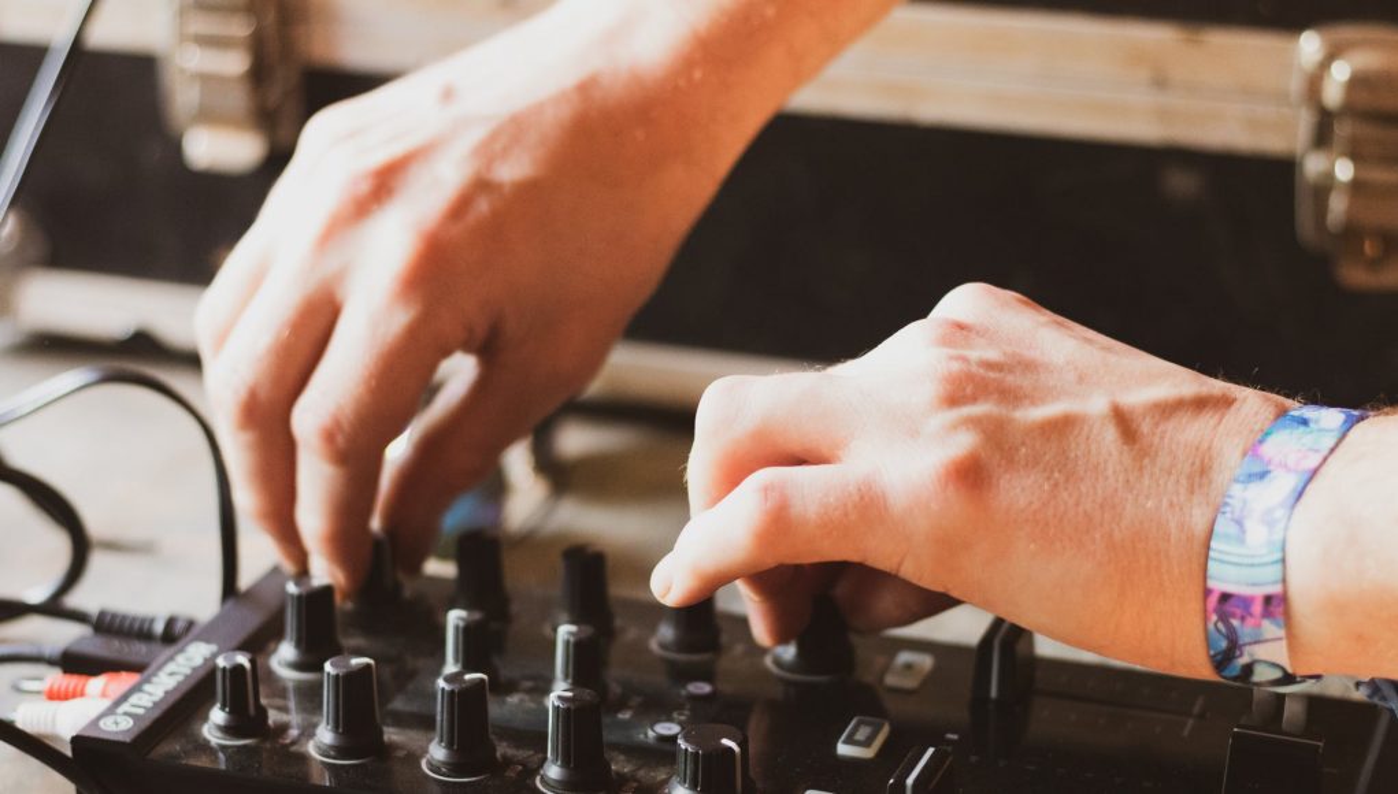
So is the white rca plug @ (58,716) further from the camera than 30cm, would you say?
Yes

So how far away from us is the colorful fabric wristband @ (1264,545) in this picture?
45.4cm

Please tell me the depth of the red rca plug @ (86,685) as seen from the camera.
53.5cm

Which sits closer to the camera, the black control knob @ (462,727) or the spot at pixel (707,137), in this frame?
The black control knob @ (462,727)

